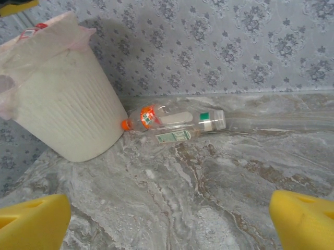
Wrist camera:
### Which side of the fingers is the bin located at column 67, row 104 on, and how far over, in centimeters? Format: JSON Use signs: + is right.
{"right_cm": -21.2}

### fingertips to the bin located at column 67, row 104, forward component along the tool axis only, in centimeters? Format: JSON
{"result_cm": 34.1}

